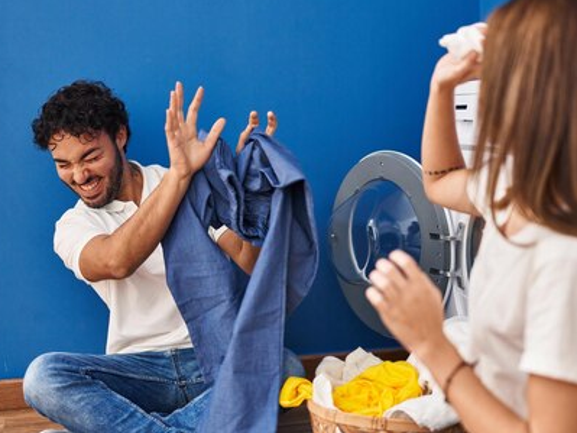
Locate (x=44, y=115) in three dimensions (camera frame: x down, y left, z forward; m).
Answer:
(-0.26, 0.63, 2.48)

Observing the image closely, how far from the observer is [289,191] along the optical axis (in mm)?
2162

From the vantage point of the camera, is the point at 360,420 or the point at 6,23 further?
the point at 6,23

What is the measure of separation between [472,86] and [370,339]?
1.05 meters

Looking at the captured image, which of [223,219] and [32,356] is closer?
[223,219]

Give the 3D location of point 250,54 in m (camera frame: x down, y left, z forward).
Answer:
(-0.50, 0.11, 2.91)

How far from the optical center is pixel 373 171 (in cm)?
265

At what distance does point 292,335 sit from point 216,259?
911mm

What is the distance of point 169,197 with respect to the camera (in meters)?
2.15

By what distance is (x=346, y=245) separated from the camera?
2779mm

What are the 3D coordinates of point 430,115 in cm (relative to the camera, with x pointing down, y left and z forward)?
(-15, -21, 141)

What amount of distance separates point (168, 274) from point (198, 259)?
8 cm

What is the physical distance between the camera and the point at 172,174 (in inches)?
84.7

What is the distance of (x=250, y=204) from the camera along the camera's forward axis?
87.2 inches

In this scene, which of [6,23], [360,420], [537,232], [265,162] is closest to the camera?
[537,232]

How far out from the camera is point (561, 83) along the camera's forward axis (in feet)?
3.21

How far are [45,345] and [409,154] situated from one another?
1.29 metres

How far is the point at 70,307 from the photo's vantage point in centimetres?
287

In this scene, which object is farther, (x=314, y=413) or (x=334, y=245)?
(x=334, y=245)

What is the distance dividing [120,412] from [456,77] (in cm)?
127

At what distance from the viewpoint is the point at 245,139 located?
222 centimetres

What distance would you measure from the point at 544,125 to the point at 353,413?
3.44ft

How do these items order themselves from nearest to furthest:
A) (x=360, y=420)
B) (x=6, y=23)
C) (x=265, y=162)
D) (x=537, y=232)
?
(x=537, y=232) → (x=360, y=420) → (x=265, y=162) → (x=6, y=23)
